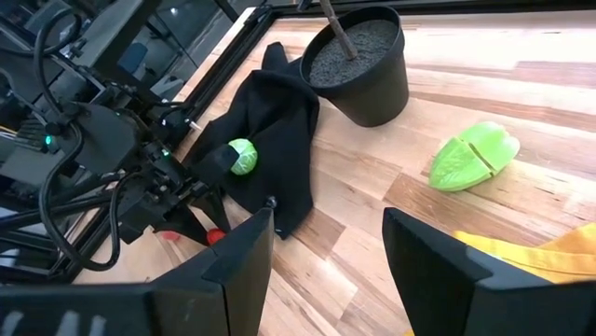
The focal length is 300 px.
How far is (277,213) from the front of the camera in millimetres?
389

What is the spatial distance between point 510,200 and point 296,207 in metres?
0.221

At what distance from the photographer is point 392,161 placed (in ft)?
1.135

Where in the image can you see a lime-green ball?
(241, 156)

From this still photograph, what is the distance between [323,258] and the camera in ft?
1.085

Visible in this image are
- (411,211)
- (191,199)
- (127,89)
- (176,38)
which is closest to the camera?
(411,211)

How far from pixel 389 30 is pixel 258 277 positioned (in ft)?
1.079

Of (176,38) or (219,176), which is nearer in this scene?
(219,176)

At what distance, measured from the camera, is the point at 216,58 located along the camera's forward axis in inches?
29.89

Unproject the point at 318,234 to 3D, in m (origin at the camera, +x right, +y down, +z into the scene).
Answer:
(0.018, 0.076, 0.349)

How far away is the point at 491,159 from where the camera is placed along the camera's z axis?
254 mm

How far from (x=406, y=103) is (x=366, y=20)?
0.111 metres

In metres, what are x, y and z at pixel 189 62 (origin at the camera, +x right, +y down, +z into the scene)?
(-1.290, -1.203, 3.397)

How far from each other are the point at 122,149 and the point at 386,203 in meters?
0.274

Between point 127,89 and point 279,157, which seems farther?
point 127,89

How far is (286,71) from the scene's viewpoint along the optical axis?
490 mm

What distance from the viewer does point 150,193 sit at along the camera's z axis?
0.323 m

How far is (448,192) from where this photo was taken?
294 millimetres
